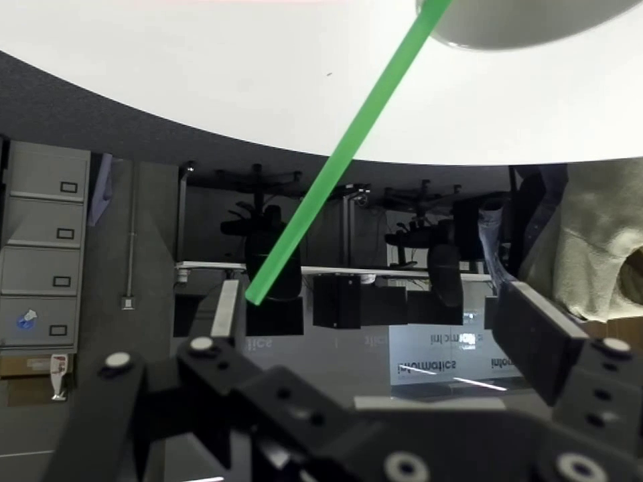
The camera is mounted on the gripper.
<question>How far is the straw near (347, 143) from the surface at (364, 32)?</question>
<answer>0.25 m.</answer>
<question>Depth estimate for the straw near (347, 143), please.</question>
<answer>0.18 m.</answer>
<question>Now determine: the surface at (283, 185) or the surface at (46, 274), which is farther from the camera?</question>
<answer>The surface at (283, 185).</answer>
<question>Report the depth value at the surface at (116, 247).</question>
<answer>3.11 m.</answer>
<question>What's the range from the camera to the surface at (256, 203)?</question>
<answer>3.50 m.</answer>
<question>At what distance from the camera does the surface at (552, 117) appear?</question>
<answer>0.57 m.</answer>
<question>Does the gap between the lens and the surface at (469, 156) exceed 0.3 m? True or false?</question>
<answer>True.</answer>
